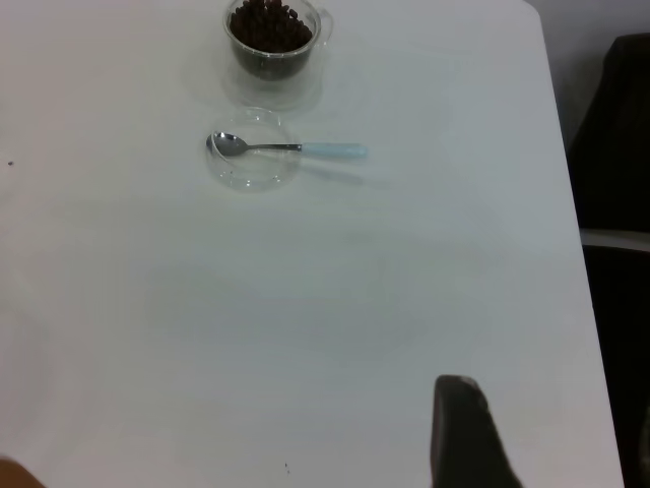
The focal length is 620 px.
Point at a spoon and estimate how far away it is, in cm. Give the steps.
Position in the image: (229, 144)
Opposite edges: (206, 143), (364, 156)
Span in the image = sqrt((364 - 206)**2 + (156 - 143)**2) = 159 px
Physical span ~ 14.7 cm
Depth = focal length * physical span / span in the image = 620 * 14.7 / 159 = 57.3 cm
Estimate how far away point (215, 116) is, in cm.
59.1
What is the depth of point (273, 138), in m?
0.584
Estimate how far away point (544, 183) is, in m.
0.592
